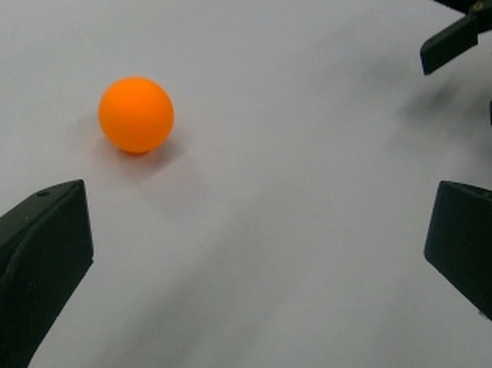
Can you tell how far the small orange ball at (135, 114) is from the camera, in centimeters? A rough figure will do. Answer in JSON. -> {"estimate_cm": 17}
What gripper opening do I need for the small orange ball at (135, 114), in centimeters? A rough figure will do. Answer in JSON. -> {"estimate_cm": 4}
